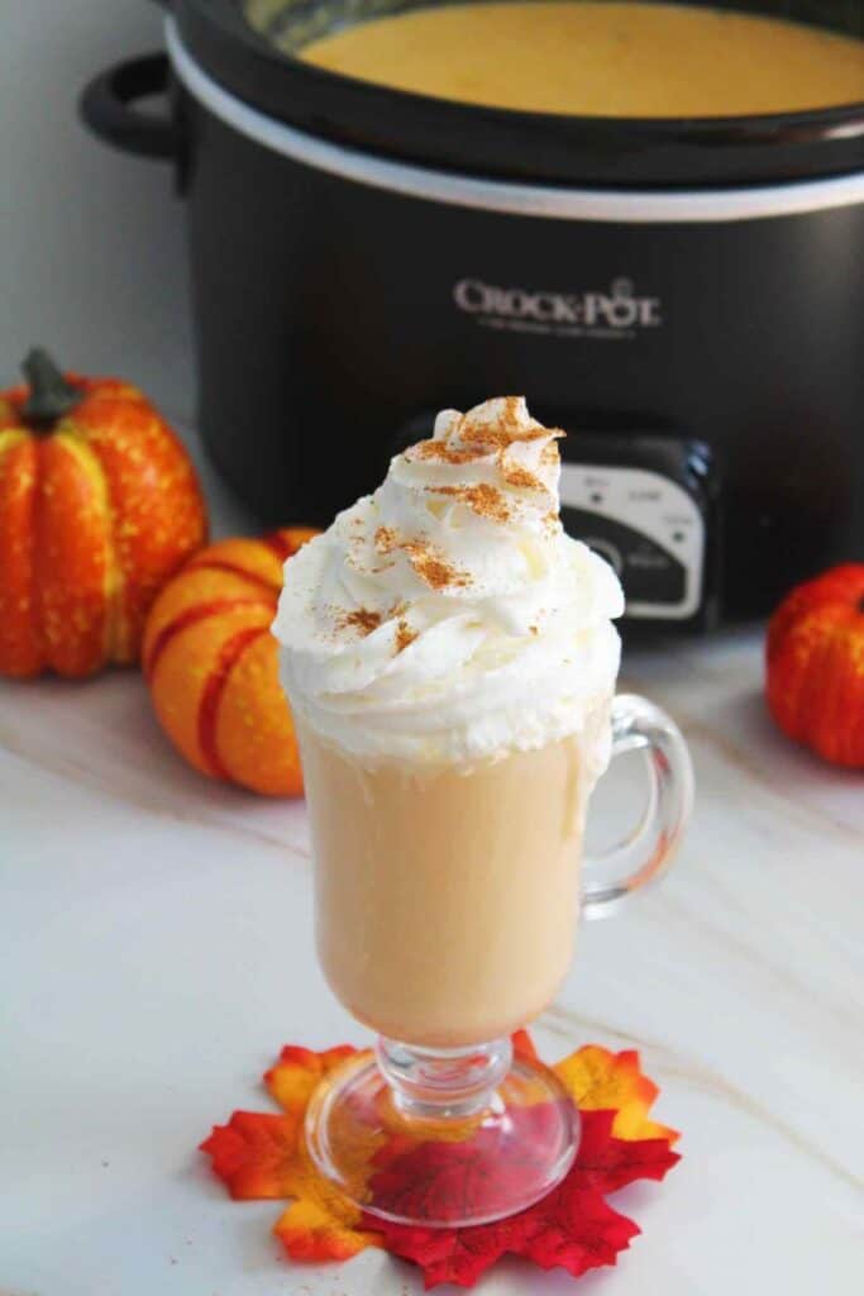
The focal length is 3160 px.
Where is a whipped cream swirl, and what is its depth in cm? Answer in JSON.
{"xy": [452, 604], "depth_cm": 72.9}
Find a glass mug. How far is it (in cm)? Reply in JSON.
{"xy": [466, 952], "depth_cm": 76.3}
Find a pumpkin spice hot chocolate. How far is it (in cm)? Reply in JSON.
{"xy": [454, 778], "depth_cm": 73.0}
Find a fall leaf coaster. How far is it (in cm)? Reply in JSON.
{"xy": [419, 1172], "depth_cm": 80.6}
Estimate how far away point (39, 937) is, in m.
0.881
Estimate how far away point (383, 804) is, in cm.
73.9
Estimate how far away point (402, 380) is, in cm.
95.6
